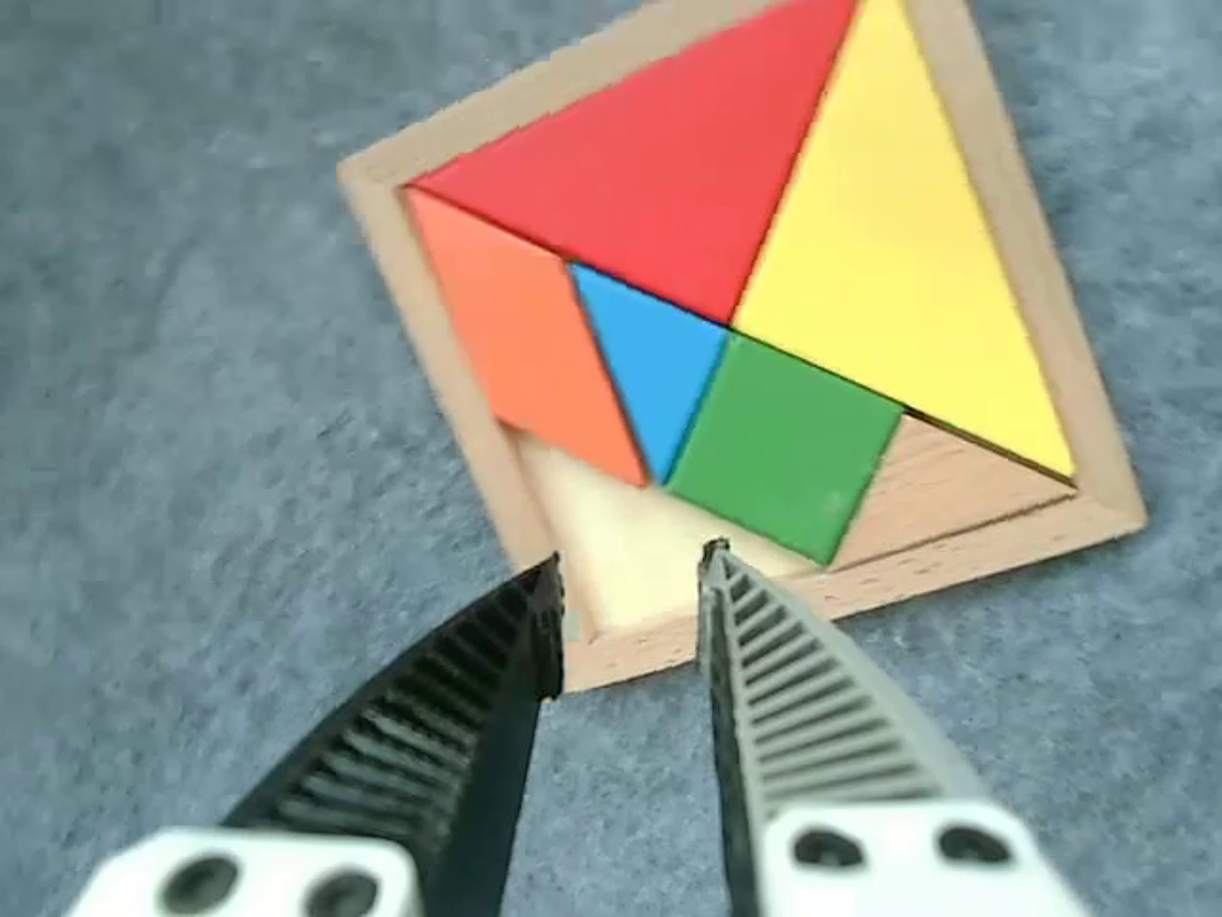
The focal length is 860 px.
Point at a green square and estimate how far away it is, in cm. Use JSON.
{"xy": [787, 446], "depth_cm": 16.7}
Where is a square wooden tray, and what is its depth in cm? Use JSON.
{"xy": [449, 392], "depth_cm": 17.8}
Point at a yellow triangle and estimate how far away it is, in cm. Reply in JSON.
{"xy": [898, 251], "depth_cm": 15.7}
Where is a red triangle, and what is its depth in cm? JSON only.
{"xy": [659, 155], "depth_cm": 16.2}
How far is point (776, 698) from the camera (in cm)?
9.4
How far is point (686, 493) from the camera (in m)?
0.17
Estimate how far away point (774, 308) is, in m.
0.16
